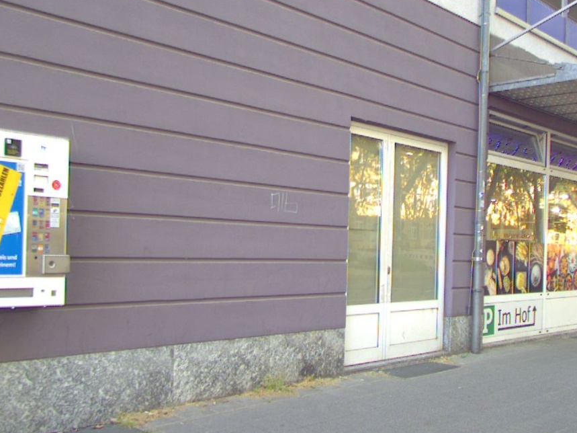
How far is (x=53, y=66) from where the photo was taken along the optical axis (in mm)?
4454

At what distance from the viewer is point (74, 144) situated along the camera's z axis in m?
4.51

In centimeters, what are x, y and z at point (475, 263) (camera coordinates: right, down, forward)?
(230, 56, 822)

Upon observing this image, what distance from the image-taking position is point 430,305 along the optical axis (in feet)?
25.5

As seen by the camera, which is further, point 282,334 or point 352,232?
point 352,232

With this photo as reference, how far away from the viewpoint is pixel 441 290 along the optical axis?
7.95 meters

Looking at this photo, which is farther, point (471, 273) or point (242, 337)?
point (471, 273)

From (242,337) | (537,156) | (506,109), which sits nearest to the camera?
(242,337)

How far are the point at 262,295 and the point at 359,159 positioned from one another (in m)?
1.92

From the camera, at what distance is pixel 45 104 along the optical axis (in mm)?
4401

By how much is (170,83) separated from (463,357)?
15.1ft

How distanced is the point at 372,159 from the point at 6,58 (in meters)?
3.92

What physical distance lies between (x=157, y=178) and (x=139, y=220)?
0.35 m

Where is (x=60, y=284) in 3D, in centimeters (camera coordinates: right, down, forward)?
(-144, 41, 415)

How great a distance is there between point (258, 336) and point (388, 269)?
2061 millimetres

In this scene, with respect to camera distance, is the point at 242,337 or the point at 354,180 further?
the point at 354,180

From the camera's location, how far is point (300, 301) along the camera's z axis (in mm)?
6085

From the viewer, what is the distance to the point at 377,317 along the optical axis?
7.07 meters

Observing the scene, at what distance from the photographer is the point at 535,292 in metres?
9.66

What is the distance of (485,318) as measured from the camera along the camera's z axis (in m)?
8.51

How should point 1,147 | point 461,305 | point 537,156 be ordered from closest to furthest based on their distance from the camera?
point 1,147 → point 461,305 → point 537,156

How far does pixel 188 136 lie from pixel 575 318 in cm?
792

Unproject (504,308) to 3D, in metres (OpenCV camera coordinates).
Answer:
(2.89, 1.19, 8.96)
